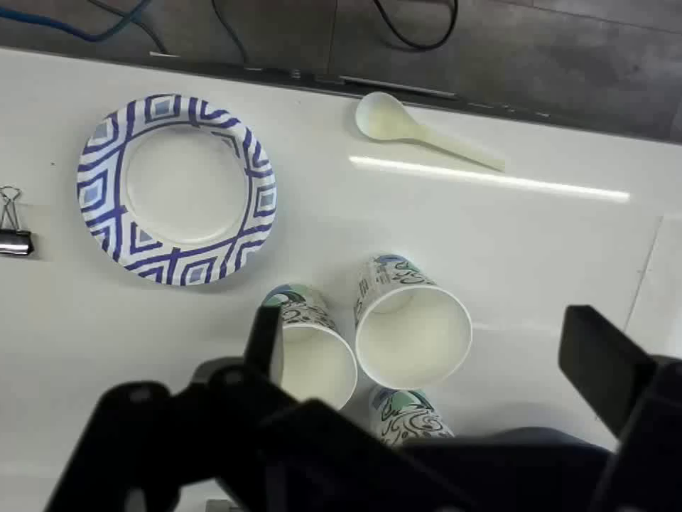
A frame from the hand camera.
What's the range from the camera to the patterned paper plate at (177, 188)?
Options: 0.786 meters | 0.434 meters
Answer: 0.434 meters
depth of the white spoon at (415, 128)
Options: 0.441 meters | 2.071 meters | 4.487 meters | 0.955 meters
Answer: 0.441 meters
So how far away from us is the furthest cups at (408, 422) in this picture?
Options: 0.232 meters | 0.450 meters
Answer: 0.450 meters
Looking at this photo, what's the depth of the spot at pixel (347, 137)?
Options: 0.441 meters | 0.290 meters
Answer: 0.441 meters
